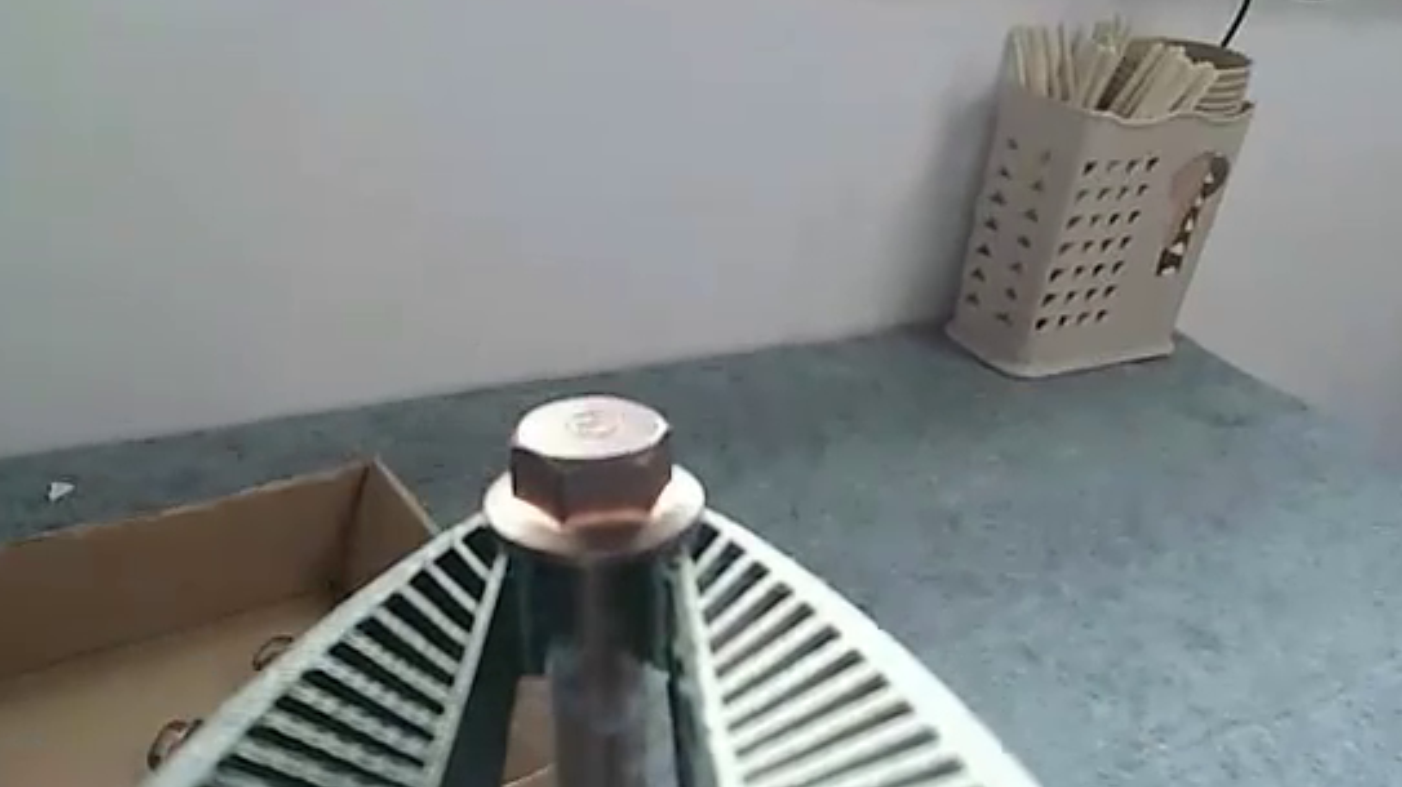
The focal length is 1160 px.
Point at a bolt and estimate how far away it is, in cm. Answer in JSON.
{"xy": [587, 455], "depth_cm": 11.4}
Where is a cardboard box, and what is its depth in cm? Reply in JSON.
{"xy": [52, 648], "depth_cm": 36.1}
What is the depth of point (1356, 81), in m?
0.79
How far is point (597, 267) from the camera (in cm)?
57.7
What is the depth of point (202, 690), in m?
0.37
